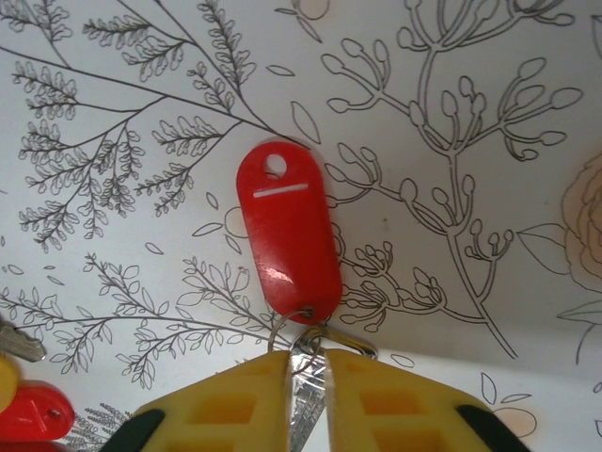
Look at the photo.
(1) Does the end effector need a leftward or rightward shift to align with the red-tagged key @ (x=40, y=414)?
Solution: left
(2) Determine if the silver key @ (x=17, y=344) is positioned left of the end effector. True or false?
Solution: True
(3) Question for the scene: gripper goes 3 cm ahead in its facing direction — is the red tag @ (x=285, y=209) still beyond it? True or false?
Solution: False
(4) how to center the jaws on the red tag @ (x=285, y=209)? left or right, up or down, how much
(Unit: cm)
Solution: 0.6 to the left and 3.6 up
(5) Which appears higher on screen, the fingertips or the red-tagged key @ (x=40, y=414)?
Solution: The fingertips
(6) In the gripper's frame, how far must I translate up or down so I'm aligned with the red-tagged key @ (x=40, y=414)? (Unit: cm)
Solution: 4.4 down
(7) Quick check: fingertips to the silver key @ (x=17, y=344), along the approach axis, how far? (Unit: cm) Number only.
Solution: 2.6
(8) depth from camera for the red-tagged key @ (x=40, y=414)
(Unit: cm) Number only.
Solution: 12.9
